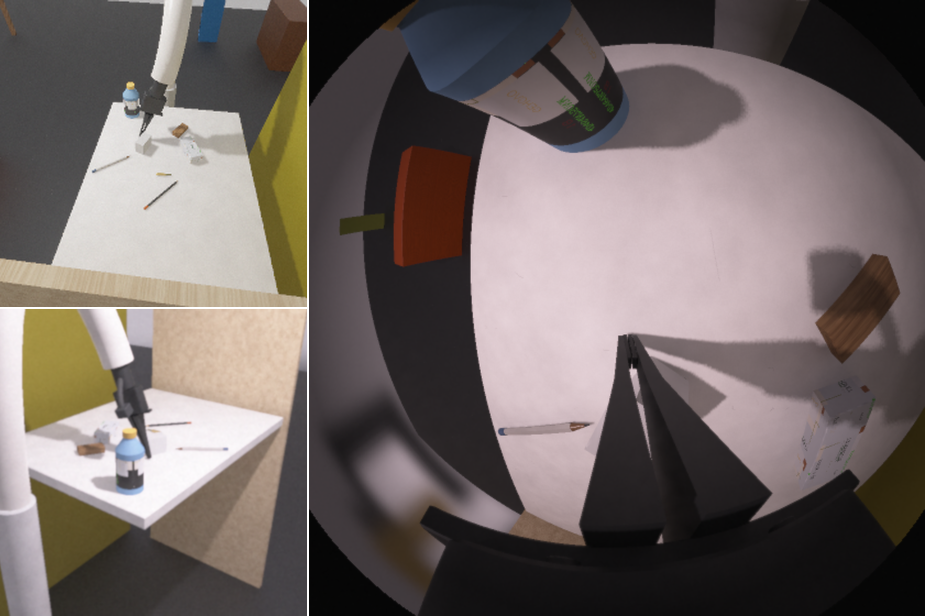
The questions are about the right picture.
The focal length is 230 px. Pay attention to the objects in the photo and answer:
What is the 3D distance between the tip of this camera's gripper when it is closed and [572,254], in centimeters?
6.4

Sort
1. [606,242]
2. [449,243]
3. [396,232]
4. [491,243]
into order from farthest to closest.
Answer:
[449,243] > [396,232] > [491,243] > [606,242]

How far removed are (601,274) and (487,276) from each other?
103 mm

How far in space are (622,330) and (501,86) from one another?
0.14 m

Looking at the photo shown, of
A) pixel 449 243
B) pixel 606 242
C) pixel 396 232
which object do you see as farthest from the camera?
pixel 449 243

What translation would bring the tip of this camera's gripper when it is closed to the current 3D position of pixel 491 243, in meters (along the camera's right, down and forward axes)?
(-0.107, -0.071, 0.017)

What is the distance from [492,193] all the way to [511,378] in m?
0.16

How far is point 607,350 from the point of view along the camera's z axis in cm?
15.5

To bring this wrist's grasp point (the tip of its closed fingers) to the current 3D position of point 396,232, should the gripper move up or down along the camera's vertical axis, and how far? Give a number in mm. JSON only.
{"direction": "up", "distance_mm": 407}

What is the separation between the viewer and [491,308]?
17.8 centimetres

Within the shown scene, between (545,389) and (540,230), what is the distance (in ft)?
0.43

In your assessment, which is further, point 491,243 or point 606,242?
point 491,243

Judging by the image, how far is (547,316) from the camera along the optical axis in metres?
0.16

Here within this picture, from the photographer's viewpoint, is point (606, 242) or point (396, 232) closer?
point (606, 242)

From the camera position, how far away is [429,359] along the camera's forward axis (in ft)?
5.59

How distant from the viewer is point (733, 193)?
10.5 cm

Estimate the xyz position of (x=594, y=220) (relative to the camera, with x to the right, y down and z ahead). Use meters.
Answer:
(-0.014, -0.053, 0.132)

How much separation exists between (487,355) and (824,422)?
289 mm

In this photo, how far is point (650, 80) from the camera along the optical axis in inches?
3.67

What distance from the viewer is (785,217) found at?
9.9 cm

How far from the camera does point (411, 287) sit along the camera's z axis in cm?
149.0

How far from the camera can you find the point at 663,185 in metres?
0.12

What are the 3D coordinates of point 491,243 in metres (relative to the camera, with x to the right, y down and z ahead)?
(-0.100, -0.051, 0.159)

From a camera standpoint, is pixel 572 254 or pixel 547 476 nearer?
pixel 572 254

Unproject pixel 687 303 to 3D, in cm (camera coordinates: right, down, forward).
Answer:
(4.2, -0.3, 13.1)

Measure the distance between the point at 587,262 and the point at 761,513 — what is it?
1.195 feet
